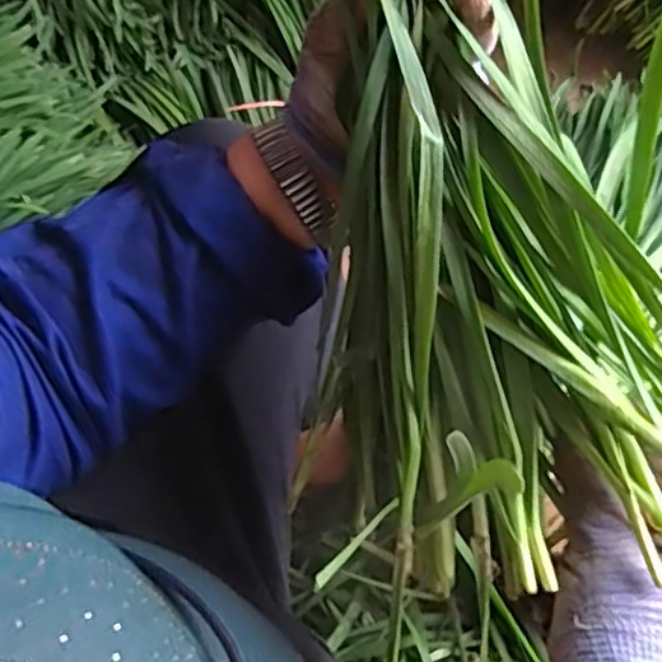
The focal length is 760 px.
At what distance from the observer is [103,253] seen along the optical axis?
39.6cm

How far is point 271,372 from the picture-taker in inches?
19.97

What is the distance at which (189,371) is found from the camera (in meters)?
0.416

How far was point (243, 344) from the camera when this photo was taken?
0.489 meters

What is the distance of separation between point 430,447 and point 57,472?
189mm

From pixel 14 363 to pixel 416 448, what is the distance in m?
0.193

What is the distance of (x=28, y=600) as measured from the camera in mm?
256

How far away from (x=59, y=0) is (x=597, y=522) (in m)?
0.903

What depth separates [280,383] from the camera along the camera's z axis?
0.513 metres

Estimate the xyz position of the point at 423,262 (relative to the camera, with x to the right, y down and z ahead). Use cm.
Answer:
(3.8, -2.8, 29.9)

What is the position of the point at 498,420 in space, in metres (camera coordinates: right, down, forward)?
(0.069, 0.036, 0.307)

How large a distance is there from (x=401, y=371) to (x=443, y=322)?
0.030 m

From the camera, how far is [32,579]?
0.869 feet

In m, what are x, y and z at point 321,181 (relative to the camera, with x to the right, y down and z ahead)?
(-0.004, -0.079, 0.394)

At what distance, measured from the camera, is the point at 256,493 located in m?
0.488

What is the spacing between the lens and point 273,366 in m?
0.506
